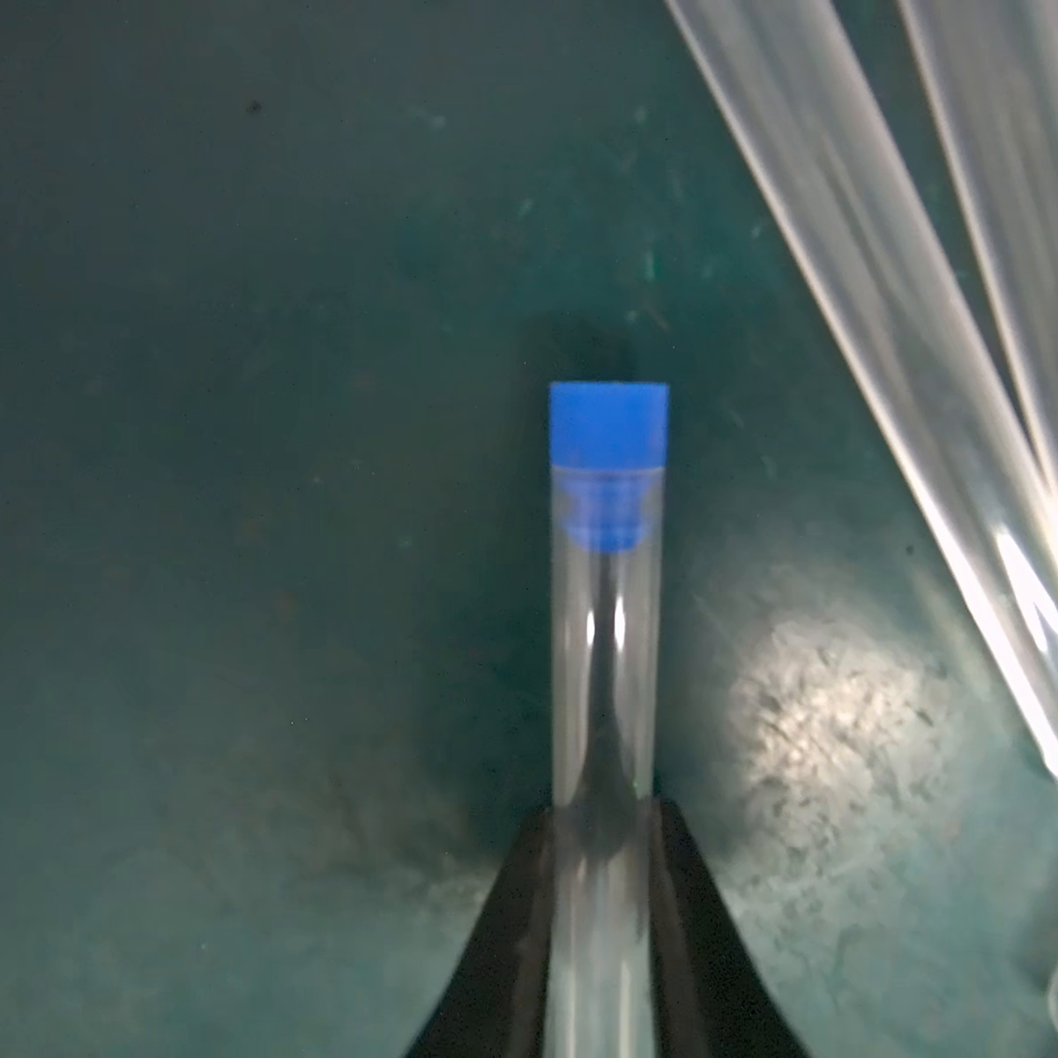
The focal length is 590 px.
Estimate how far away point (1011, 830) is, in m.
0.09
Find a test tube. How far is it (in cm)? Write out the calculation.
Pixel: (777, 60)
Edges: (882, 431), (995, 375)
Span in pixels = sqrt((995 - 882)^2 + (431 - 375)^2) = 126 px
True span ≈ 1.7 cm
Depth = focal length * true span / span in pixels = 590 * 1.7 / 126 = 8.0 cm
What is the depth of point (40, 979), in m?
0.10
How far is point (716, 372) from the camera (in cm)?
8.1
